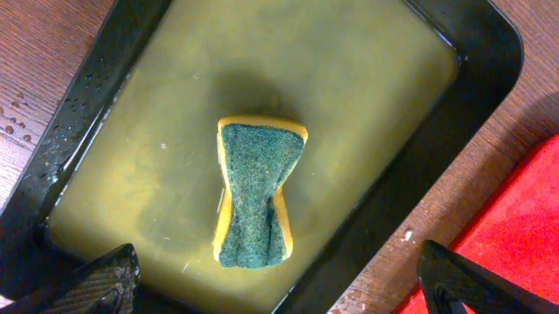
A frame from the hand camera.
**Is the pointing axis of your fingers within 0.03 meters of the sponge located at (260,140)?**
Yes.

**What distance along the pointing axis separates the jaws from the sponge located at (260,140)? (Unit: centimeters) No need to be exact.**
Around 8 centimeters.

